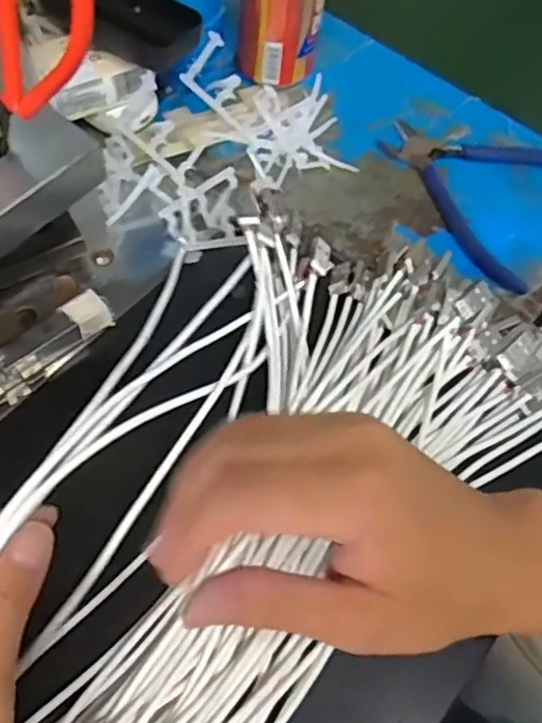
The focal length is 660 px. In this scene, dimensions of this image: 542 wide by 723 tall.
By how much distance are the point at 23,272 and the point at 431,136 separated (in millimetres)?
294

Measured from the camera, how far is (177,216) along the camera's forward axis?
0.401m

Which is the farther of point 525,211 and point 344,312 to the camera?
point 525,211

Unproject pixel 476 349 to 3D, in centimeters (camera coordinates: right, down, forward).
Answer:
(11.8, -0.7, 38.6)

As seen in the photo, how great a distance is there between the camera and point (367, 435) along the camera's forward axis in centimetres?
22.0

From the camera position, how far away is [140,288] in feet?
1.353

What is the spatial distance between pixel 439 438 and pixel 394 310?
0.082 meters

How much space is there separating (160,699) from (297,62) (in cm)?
41.2

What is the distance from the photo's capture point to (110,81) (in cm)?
41.8

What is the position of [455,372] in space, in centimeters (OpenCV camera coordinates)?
(10.3, 0.7, 37.5)

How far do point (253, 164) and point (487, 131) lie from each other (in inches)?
6.91

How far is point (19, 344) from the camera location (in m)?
0.350

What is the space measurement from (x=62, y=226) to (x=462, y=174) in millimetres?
267

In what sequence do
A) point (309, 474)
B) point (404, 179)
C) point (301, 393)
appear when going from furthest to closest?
1. point (404, 179)
2. point (301, 393)
3. point (309, 474)

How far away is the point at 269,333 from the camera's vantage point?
35.4cm

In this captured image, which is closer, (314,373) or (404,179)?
(314,373)

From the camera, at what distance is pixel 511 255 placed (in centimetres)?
43.3

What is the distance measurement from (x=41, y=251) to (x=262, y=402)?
0.153 m

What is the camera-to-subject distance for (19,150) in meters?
0.282

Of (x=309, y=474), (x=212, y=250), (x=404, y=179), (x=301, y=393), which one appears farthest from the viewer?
(x=404, y=179)

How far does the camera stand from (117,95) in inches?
16.71

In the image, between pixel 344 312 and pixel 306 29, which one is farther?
pixel 306 29

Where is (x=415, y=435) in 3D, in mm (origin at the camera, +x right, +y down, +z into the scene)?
(75, 39, 348)
